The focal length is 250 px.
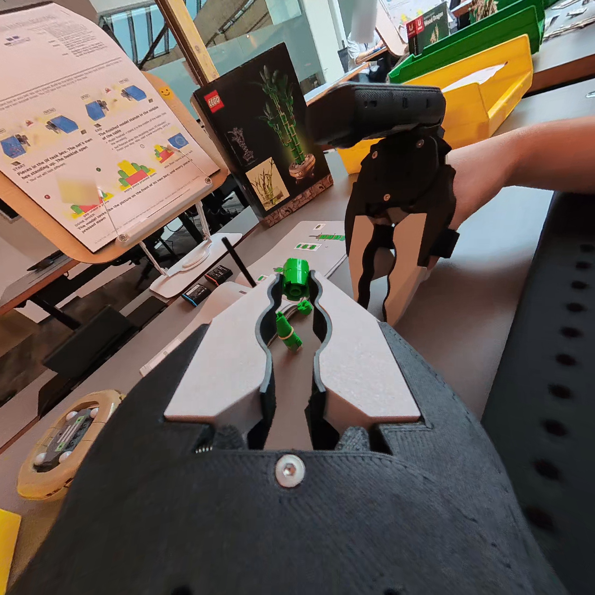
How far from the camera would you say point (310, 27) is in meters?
4.990

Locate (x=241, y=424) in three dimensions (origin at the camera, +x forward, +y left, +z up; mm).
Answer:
(70, 16, -36)

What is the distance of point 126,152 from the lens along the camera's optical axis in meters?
0.440

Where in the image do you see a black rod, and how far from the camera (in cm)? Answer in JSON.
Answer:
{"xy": [238, 261], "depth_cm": 20.8}

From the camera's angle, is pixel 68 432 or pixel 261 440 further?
pixel 68 432

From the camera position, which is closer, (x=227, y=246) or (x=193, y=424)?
(x=193, y=424)

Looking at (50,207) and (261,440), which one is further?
(50,207)

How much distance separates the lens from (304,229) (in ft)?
1.580

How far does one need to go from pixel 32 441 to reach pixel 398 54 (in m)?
1.559

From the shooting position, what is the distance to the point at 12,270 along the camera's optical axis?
10.421ft

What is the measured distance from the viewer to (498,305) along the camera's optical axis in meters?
0.211

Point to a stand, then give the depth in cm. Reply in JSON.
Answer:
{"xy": [184, 268], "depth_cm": 58.4}

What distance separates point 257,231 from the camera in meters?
0.581

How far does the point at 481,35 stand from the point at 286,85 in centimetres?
44.0

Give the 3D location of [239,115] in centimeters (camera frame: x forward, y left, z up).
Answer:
(45.3, 10.5, 33.0)

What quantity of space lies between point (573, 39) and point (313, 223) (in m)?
0.722

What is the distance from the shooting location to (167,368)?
77mm

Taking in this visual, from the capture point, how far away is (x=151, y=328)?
45.1 cm

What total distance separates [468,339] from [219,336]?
0.202m

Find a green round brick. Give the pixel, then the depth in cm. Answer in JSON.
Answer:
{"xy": [296, 273], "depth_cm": 13.7}

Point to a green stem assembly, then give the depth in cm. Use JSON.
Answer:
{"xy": [288, 335], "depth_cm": 25.6}
